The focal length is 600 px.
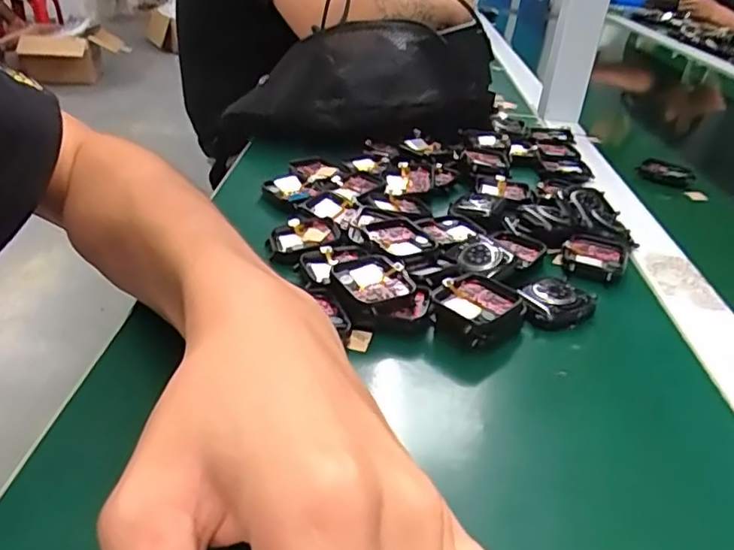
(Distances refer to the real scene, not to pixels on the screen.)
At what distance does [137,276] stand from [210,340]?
0.112 m

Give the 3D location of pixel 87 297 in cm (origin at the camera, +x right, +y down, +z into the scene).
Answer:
(-73.5, 6.0, 158.5)

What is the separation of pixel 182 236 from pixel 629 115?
2219mm

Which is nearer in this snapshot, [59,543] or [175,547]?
[175,547]

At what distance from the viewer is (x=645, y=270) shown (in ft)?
1.267

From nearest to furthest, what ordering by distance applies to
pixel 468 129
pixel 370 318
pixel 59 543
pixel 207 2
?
pixel 59 543 → pixel 370 318 → pixel 468 129 → pixel 207 2

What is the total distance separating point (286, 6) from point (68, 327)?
1015 mm

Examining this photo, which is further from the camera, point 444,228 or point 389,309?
point 444,228

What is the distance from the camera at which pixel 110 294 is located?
1.568 metres

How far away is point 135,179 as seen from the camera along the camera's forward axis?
31.4 cm

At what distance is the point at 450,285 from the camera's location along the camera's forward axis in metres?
0.322

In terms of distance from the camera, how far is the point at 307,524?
124 millimetres

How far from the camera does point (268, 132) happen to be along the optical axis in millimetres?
554

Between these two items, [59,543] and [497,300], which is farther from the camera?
[497,300]

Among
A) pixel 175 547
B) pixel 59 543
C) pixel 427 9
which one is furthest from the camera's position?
pixel 427 9

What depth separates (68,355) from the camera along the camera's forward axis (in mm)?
1444

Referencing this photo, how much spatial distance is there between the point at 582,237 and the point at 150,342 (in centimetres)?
27.5

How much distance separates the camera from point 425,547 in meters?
0.138

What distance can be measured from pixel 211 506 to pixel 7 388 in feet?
4.674

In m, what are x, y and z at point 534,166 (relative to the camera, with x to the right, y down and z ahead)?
(0.149, -0.097, 0.538)

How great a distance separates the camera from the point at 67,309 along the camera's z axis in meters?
1.573

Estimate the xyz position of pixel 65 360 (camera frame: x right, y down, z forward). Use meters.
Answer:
(-0.717, 0.203, 1.434)

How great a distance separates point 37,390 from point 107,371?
1240 millimetres
